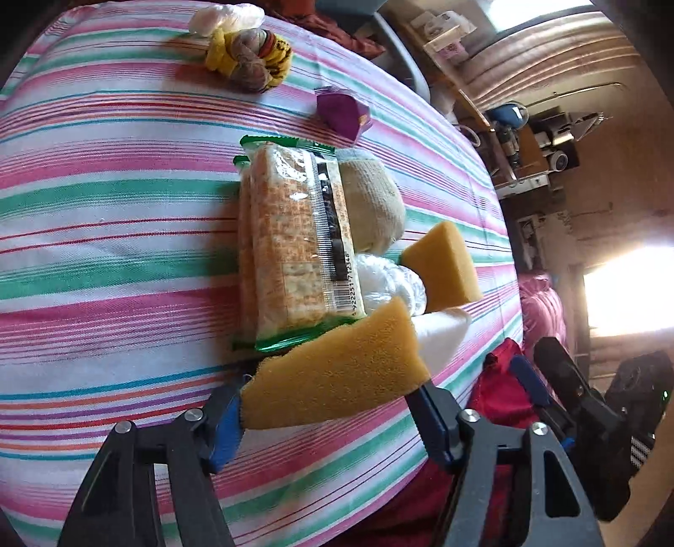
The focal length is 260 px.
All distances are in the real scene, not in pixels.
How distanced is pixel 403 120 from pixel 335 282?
0.996ft

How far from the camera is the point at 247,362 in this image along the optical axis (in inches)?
4.92

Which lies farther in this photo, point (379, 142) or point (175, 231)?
point (379, 142)

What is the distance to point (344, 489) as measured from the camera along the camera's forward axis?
0.471 ft

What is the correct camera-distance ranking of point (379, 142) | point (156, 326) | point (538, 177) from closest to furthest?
point (156, 326)
point (379, 142)
point (538, 177)

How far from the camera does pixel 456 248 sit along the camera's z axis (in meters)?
0.180

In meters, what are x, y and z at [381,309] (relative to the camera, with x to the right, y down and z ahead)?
(0.018, 0.006, 0.093)

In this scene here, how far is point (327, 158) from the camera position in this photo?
133 millimetres

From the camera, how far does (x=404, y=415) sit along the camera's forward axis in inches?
7.45

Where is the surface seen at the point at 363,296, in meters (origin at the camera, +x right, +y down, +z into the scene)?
(0.018, 0.002, 0.145)

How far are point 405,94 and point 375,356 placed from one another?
433 millimetres

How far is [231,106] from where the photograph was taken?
0.140 metres

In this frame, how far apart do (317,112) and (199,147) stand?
0.120 m

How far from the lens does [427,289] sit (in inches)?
7.81

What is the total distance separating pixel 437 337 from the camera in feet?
0.504

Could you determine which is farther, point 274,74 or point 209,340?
point 274,74

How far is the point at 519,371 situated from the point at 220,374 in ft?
0.788

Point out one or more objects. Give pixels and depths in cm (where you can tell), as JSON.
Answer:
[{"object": "purple wrapper", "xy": [343, 112], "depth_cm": 18.0}, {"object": "yellow knotted cloth ball", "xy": [249, 59]}, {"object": "striped bedspread", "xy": [105, 236]}, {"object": "rolled beige sock", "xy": [375, 206], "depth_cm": 15.0}, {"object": "cracker packet", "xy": [291, 248], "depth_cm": 11.0}, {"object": "white foam block", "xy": [442, 337], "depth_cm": 16.0}]
